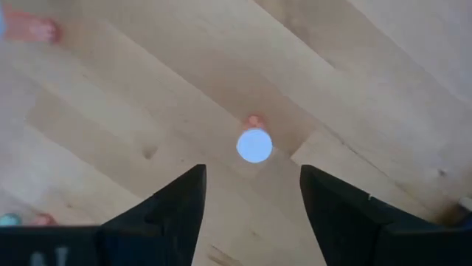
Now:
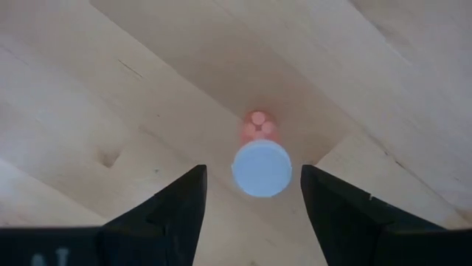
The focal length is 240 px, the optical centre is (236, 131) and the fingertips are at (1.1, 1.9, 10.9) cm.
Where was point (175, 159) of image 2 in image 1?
[196, 151]
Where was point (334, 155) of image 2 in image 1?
[307, 145]
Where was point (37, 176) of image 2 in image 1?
[95, 165]
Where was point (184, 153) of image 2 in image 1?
[202, 146]
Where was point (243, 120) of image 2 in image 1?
[243, 122]
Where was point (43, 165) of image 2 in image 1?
[101, 158]
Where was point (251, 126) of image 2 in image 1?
[248, 125]
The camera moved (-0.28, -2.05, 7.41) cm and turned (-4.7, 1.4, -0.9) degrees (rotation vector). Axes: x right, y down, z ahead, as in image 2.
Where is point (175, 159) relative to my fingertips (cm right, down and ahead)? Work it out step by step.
Same point in image 1: (196, 151)
Lens distortion: small
With the camera's turn undone = (196, 151) rotated by (4.7, -1.4, 0.9) degrees = (190, 131)
Shift in y = 131 - 159 = -28 px
Pixels from centre = 131 - 131 = 0 px
Depth = (focal length * move down - pixels from centre * move ahead) / shift = (240 * (-2.05) - 0 * 7.41) / (-28) = (-492 - 0) / (-28) = -492 / (-28) = 17.6 cm
Right of the camera = (x - centre x) * depth / focal length = (175 - 236) * 17.6 / 240 = -4.5 cm
Down from the camera = (y - centre y) * depth / focal length = (159 - 131) * 17.6 / 240 = 2.1 cm
Offset = (right, down, depth) - fingertips = (-4.5, 2.1, 17.6) - (1.1, 1.9, 10.9) = (-5.6, 0.2, 6.7) cm
If I closed now, would that point be between the fingertips? no
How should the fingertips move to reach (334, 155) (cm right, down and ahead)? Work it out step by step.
Same point in image 1: (307, 145)
Lens distortion: small
With the camera's turn undone = (307, 145) rotated by (4.7, -1.4, 0.9) degrees = (300, 126)
Shift in x = 300 - 334 = -34 px
Pixels from centre = 300 - 236 = 64 px
Depth = (focal length * move right - pixels from centre * move ahead) / shift = (240 * (-0.28) - 64 * 7.41) / (-34) = (-67.2 - 474.24) / (-34) = -541.44 / (-34) = 15.9 cm
Right of the camera = (x - centre x) * depth / focal length = (334 - 236) * 15.9 / 240 = 6.5 cm
Down from the camera = (y - centre y) * depth / focal length = (155 - 131) * 15.9 / 240 = 1.6 cm
Offset = (right, down, depth) - fingertips = (6.5, 1.6, 15.9) - (1.1, 1.9, 10.9) = (5.4, -0.3, 5.0) cm
If I closed now, would that point be between the fingertips? no
